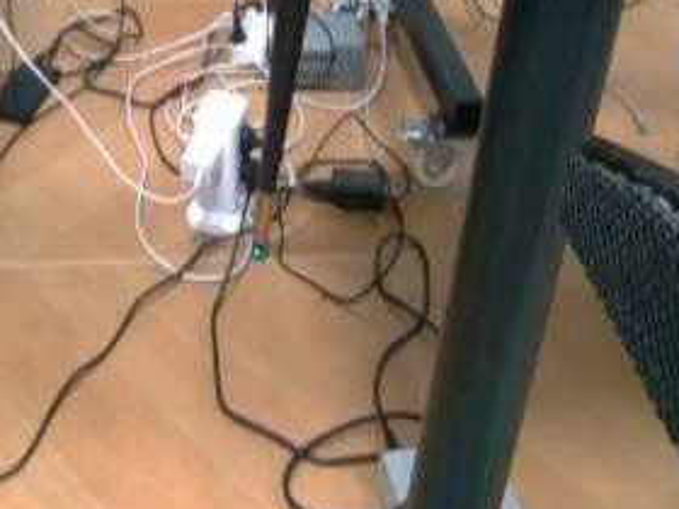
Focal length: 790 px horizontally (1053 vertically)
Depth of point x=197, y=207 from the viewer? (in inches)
Somewhere near 49.6 in.
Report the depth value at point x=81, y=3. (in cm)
Roughly 175.5 cm from the viewpoint.
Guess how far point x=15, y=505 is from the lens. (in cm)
88.9 cm, roughly.
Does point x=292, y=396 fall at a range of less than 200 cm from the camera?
Yes.
